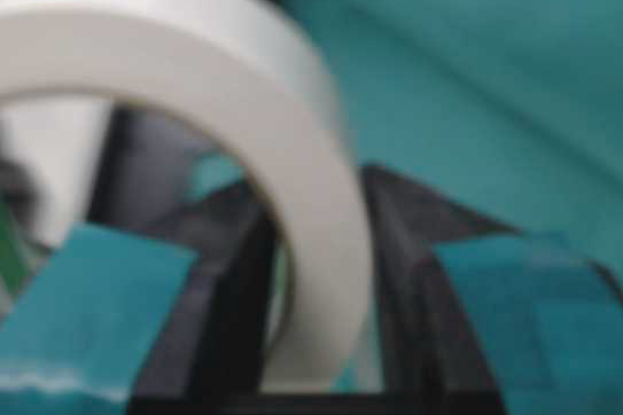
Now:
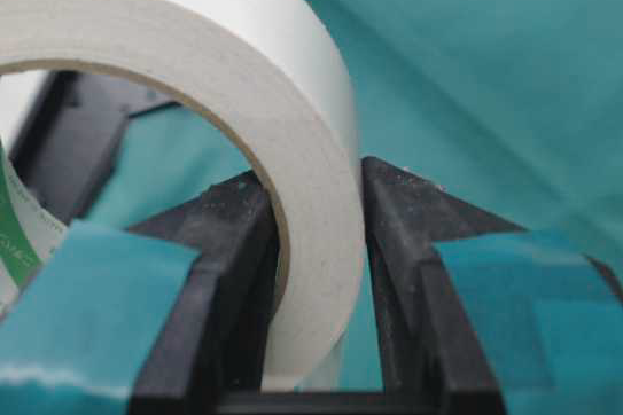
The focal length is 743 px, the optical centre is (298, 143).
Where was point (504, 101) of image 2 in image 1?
[571, 115]
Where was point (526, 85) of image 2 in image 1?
[591, 96]
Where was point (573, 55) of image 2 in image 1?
out of view
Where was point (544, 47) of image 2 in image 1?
[603, 56]
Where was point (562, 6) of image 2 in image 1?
[615, 12]
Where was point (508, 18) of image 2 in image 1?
[561, 32]
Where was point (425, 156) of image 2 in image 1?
[499, 180]
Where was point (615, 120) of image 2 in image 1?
out of view
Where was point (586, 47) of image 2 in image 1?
out of view
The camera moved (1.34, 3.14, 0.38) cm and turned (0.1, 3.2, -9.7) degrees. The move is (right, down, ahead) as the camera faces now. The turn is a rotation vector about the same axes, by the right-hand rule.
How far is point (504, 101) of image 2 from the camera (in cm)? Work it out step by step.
Same point in image 1: (571, 115)
Lens distortion: small
Without the rotation = (571, 115) rotated by (-0.1, -3.2, 9.7) degrees = (526, 159)
Shift in y = 159 - 101 = 58 px
Pixels from centre = 159 - 143 = 16 px
Depth = (focal length · move down - pixels from centre · move ahead) / shift = (743 · 3.14 - 16 · 0.38) / 58 = (2333.02 - 6.08) / 58 = 2326.94 / 58 = 40.1 cm
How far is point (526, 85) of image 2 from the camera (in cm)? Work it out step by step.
Same point in image 1: (591, 96)
Lens distortion: small
Without the rotation = (591, 96) rotated by (-0.1, -3.2, 9.7) degrees = (548, 144)
Shift in y = 144 - 85 = 59 px
Pixels from centre = 144 - 143 = 1 px
Depth = (focal length · move down - pixels from centre · move ahead) / shift = (743 · 3.14 - 1 · 0.38) / 59 = (2333.02 - 0.38) / 59 = 2332.64 / 59 = 39.5 cm
